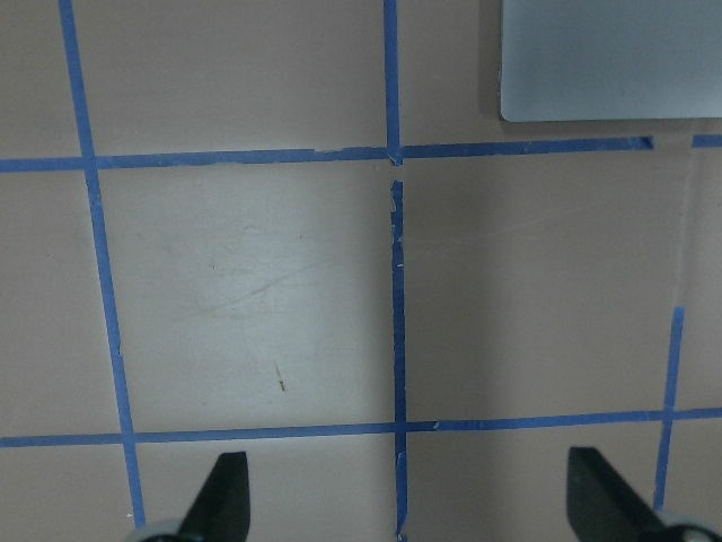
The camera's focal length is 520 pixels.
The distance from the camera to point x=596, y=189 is 16.7 inches.
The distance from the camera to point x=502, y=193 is 16.7 inches.
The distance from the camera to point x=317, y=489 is 18.9 inches.
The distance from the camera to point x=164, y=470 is 18.6 inches.
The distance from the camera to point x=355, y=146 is 16.3 inches.
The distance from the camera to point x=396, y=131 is 16.2 inches.
